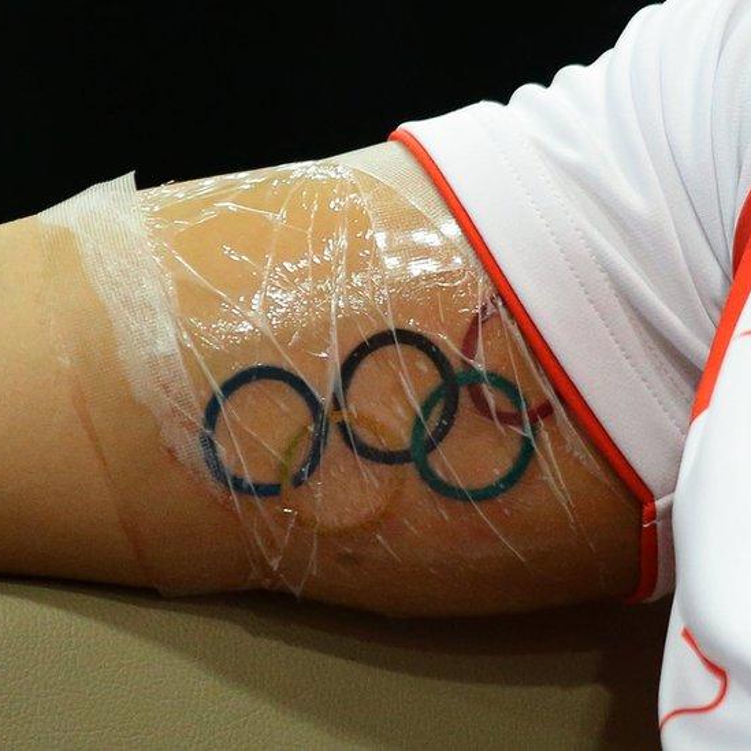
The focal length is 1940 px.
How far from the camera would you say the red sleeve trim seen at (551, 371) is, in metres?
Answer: ~0.547 metres.
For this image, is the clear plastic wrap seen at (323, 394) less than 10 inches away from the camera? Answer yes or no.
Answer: No.
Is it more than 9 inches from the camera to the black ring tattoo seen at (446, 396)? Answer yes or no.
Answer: Yes.
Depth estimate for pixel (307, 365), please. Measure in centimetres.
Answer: ~54.5 centimetres.
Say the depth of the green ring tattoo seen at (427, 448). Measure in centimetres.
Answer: ~54.8 centimetres.
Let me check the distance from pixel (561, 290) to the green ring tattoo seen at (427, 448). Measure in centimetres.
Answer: ~5.9 centimetres.
